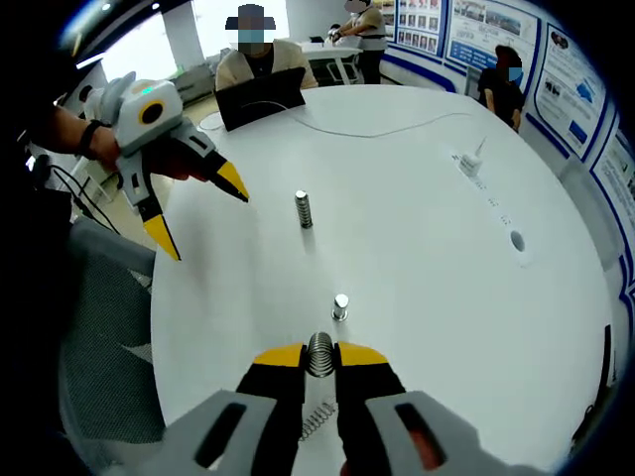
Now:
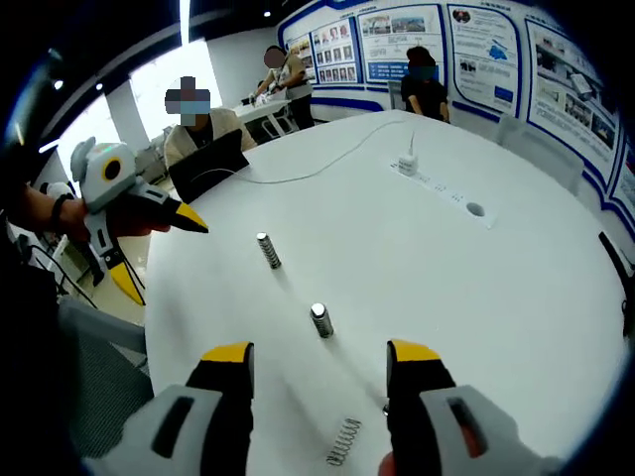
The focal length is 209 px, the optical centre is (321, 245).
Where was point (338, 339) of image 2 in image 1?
[347, 324]
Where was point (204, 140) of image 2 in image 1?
[262, 69]
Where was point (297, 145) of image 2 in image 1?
[360, 99]
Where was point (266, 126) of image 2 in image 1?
[331, 68]
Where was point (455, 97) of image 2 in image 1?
[531, 110]
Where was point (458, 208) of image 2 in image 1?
[503, 232]
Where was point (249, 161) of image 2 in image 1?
[306, 101]
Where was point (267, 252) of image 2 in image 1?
[302, 211]
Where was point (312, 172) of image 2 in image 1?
[370, 133]
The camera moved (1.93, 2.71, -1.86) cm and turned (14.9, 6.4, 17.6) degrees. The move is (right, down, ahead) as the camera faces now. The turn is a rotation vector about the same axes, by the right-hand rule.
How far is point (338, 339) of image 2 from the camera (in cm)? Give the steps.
In image 1: (347, 324)
Lens distortion: too large to triangulate
Depth ≈ 20.4 cm
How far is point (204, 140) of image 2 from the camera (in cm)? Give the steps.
In image 1: (262, 69)
Lens distortion: too large to triangulate
Depth ≈ 79.6 cm
